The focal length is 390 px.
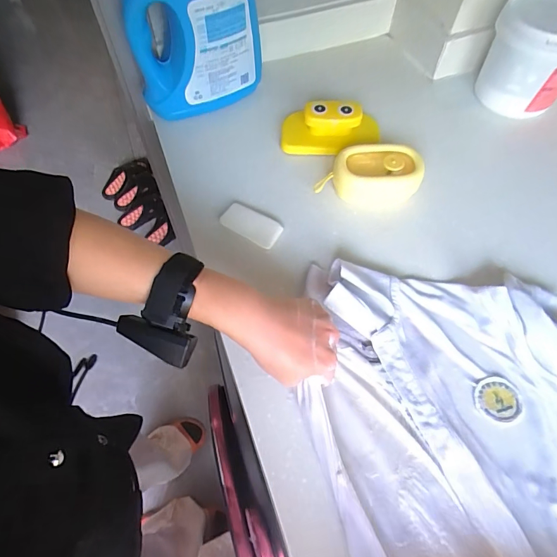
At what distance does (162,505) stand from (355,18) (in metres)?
1.221

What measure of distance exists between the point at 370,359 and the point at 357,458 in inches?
3.57

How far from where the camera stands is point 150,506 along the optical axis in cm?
107.7

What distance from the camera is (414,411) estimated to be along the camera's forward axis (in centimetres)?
36.9

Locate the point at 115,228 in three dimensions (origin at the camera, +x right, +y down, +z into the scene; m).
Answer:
(-0.138, -0.042, 0.321)

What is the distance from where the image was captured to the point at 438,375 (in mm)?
394

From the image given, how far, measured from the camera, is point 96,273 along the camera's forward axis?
1.000 ft

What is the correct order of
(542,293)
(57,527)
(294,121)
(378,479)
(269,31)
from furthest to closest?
1. (269,31)
2. (294,121)
3. (542,293)
4. (378,479)
5. (57,527)

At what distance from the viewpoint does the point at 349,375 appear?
1.281ft

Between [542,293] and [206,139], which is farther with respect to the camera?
[206,139]

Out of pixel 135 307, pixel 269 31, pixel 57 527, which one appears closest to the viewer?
pixel 57 527

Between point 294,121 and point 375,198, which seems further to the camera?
point 294,121

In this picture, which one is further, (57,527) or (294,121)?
(294,121)

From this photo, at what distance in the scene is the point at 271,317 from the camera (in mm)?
342

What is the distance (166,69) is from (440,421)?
1.775ft

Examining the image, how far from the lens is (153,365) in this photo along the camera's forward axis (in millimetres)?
1266

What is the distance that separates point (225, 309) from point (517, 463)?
28.9 cm

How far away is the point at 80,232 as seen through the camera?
11.77 inches

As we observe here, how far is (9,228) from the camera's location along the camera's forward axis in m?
0.280

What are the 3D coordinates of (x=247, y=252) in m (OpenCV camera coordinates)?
(-0.039, -0.032, 0.475)

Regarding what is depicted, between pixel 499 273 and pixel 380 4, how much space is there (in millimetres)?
487

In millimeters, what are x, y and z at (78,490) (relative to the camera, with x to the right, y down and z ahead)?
(-155, 164, 300)

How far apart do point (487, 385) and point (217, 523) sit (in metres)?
0.950
